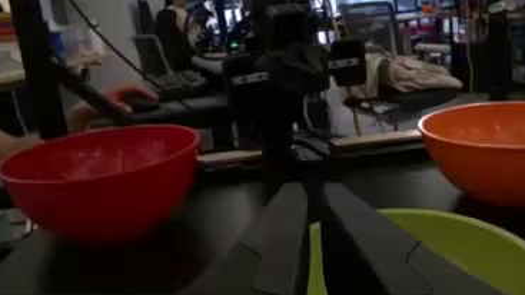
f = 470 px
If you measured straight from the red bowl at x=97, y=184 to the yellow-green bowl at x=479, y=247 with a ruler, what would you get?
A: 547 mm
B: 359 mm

B

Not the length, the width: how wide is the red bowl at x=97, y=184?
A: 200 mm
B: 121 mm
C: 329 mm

A

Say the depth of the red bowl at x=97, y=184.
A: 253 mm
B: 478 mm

B

